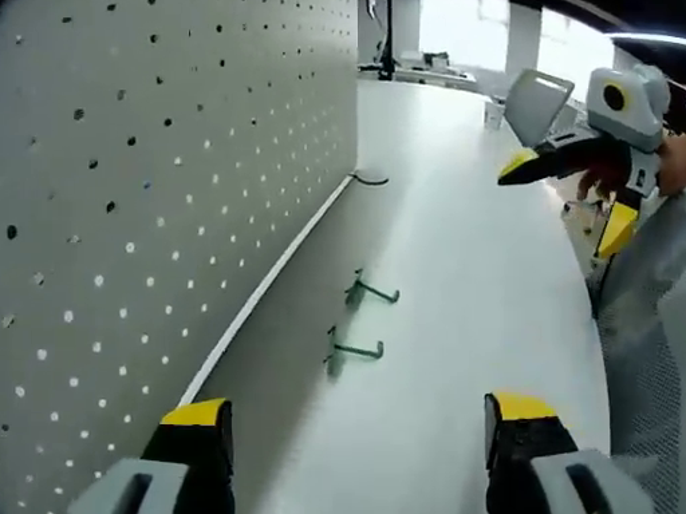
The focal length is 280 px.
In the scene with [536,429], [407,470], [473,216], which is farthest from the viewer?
[473,216]

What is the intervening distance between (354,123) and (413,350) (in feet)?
1.100

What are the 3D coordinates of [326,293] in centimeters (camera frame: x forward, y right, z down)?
(26.6, -1.6, 3.5)

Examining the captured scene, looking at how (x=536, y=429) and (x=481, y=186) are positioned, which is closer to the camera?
(x=536, y=429)

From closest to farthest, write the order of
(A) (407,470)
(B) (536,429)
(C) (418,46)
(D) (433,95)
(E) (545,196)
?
(B) (536,429)
(A) (407,470)
(E) (545,196)
(D) (433,95)
(C) (418,46)

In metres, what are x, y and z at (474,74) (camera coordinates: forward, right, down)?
(3.850, 2.275, -3.276)

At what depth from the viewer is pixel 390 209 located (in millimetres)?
373

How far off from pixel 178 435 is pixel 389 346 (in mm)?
180

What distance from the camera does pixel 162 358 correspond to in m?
0.154

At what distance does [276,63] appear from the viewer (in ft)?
0.634

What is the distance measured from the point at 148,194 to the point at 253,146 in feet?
0.332

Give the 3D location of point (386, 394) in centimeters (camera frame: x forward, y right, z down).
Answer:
(19.0, 3.1, 10.1)

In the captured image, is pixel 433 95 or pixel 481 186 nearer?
pixel 481 186

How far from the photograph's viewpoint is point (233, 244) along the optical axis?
8.40 inches

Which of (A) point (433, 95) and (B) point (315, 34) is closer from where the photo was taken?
(B) point (315, 34)

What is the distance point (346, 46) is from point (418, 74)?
331.2 cm

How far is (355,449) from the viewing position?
15.9 cm

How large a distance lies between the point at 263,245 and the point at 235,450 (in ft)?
0.578

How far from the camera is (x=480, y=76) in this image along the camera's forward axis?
3855 mm

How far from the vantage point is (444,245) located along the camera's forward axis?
1.031 feet

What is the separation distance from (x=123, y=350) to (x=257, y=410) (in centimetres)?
10.6

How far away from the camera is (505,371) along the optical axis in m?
0.192

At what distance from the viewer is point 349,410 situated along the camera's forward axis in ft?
0.594
